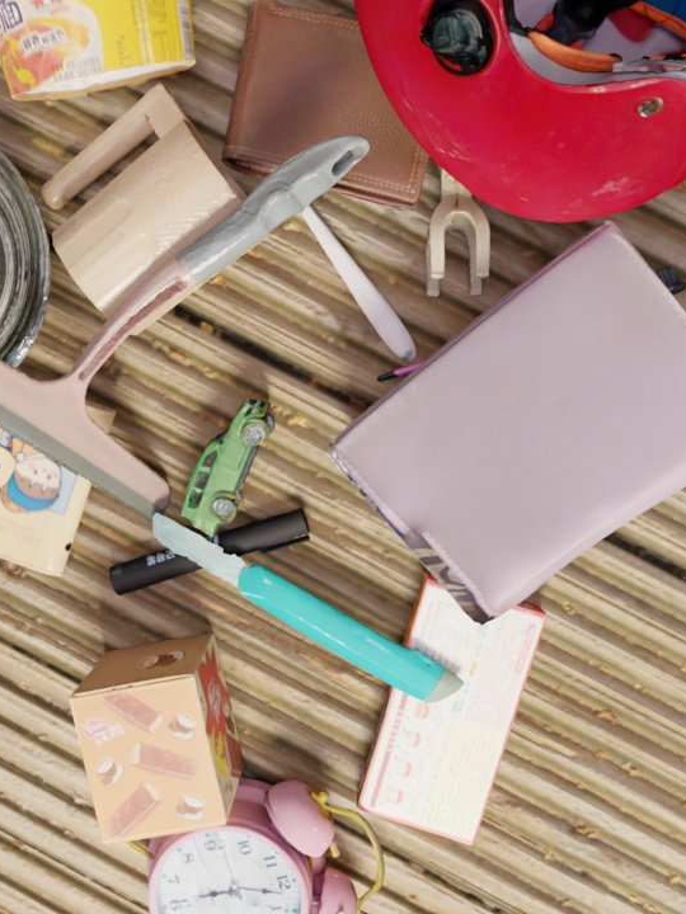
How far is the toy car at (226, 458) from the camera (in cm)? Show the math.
Edges: (255, 398), (198, 531)
Real size across the view: about 8.9 cm
Size in pixels = sqrt((255 - 198)^2 + (531 - 398)^2) = 145 px
Focal length: about 1170 px
Depth = focal length * real size / size in pixels = 1170 * 8.9 / 145 = 71.8 cm
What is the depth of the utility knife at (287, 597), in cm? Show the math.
Edges: (154, 530), (454, 693)
Real size across the view: about 21.1 cm
Size in pixels = sqrt((454 - 154)^2 + (693 - 530)^2) = 341 px
Depth = focal length * real size / size in pixels = 1170 * 21.1 / 341 = 72.4 cm
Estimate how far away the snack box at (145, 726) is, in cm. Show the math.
Edges: (137, 646), (179, 834)
Real size across the view: about 12.0 cm
Size in pixels = sqrt((179 - 137)^2 + (834 - 646)^2) = 193 px
Depth = focal length * real size / size in pixels = 1170 * 12.0 / 193 = 72.7 cm
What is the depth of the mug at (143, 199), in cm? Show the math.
Edges: (59, 259), (202, 141)
Real size across the view: about 11.1 cm
Size in pixels = sqrt((202 - 59)^2 + (259 - 141)^2) = 185 px
Depth = focal length * real size / size in pixels = 1170 * 11.1 / 185 = 70.2 cm
